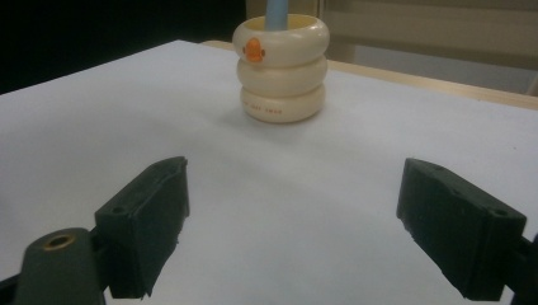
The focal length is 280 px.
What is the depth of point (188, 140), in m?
0.303
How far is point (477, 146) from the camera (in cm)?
26.9
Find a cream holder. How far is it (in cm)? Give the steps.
Pixel: (283, 66)
Opposite edges: (280, 31), (280, 122)
Span in the image = 122 − 31 = 91 px
Real span ≈ 9.5 cm
Distance = focal length × real span ÷ span in the image = 280 × 9.5 ÷ 91 = 29.2 cm
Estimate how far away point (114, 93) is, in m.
0.410
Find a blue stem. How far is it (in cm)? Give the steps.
Pixel: (277, 14)
Opposite edges: (265, 14), (286, 16)
Span in the image = √((286 − 265)² + (16 − 14)²) = 21 px
Real span ≈ 2.2 cm
Distance = focal length × real span ÷ span in the image = 280 × 2.2 ÷ 21 = 29.3 cm
